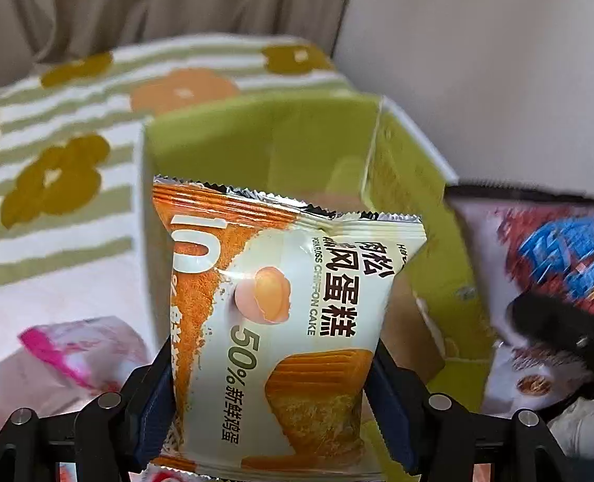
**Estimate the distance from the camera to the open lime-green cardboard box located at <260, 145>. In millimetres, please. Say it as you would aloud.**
Three hundred eleven millimetres.

